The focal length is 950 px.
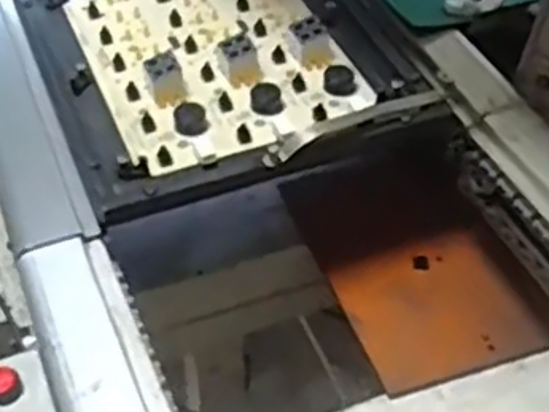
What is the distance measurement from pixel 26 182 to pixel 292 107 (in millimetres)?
180

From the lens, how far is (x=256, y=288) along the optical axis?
702 mm

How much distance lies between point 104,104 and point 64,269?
5.69 inches

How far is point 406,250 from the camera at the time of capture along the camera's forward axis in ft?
2.195

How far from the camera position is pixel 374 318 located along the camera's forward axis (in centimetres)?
63.3

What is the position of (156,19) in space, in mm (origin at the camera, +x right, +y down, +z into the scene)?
(-87, -138, 696)

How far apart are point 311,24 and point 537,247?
219mm

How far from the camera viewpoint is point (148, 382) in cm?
47.1

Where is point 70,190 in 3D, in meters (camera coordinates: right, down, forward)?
(-0.121, -0.009, 0.561)

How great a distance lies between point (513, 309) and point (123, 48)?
0.322 m

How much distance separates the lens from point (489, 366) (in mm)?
609

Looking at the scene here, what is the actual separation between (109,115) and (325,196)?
0.177 metres

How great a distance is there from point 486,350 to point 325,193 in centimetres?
16.6

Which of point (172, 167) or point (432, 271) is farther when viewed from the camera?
point (432, 271)

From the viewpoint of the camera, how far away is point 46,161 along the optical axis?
0.575 metres

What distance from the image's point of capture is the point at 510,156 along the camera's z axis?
0.586m

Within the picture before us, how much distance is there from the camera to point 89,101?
62.5 cm

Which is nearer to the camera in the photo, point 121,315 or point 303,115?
point 121,315

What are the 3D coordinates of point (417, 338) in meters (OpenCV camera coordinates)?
(0.093, 0.086, 0.624)

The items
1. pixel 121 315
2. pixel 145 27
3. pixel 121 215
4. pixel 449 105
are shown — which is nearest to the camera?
pixel 121 315

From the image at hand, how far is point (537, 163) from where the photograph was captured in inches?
22.74

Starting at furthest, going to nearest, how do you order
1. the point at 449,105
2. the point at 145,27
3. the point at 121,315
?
the point at 145,27, the point at 449,105, the point at 121,315

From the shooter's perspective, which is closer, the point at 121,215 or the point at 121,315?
the point at 121,315
